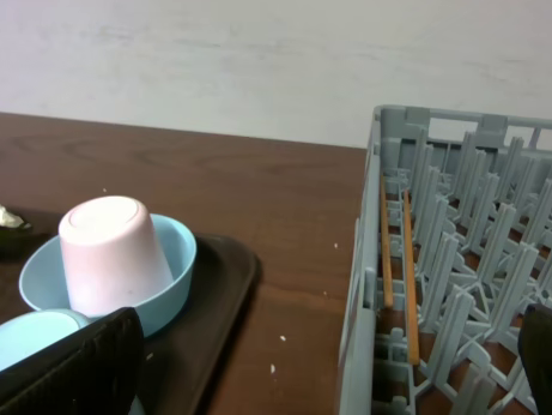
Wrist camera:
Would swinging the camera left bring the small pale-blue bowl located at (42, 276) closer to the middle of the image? yes
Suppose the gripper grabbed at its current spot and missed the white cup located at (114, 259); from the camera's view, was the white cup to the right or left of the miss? left
